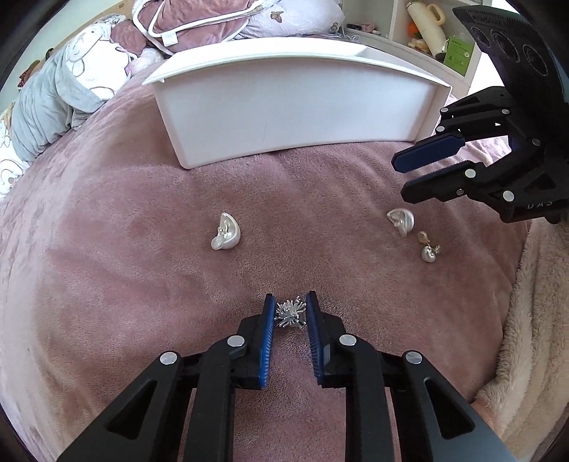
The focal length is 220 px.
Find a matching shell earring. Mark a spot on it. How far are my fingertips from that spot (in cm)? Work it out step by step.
Where the fingertips would meet: at (286, 302), depth: about 13.1 cm
Matching shell earring: at (225, 236), depth: about 14.6 cm
Ahead = object depth - fingertip depth = 14.6 - 13.1 = 1.5 cm
Right of the fingertips: about -4.2 cm
Down from the fingertips: about -4.1 cm
Straight-line distance = sqrt(ahead^2 + right^2 + down^2) = sqrt(1.5^2 + (-4.2)^2 + (-4.1)^2) = 6.1 cm
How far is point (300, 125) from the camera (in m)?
0.177
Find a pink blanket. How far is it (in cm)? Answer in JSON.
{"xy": [124, 267], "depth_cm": 11.7}
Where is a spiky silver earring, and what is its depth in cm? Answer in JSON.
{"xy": [291, 313], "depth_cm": 12.1}
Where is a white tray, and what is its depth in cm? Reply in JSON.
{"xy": [294, 110], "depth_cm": 16.0}
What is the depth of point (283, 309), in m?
0.122
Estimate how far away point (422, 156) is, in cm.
12.6
